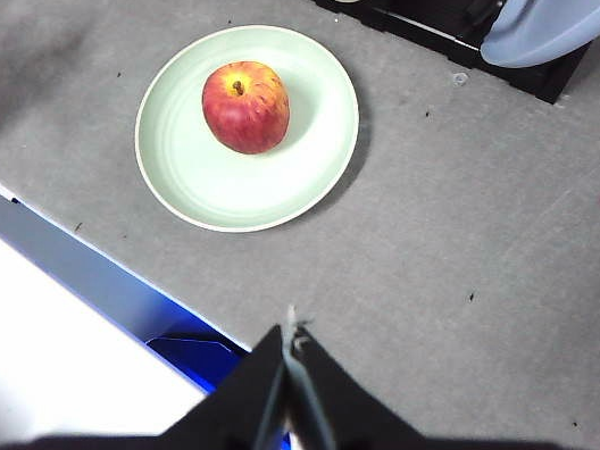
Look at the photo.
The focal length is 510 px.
Q1. Please verify whether the lens is less than 200 millimetres from the apple at (244,107).
A1. no

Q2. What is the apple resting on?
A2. On a plate

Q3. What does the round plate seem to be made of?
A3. It seems to be made of ceramic or smooth plastic.

Q4. depth of the green plate at (303,161)
Write numbers in words.
A4. four hundred fifty-four millimetres

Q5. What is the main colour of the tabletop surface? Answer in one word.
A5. Grey

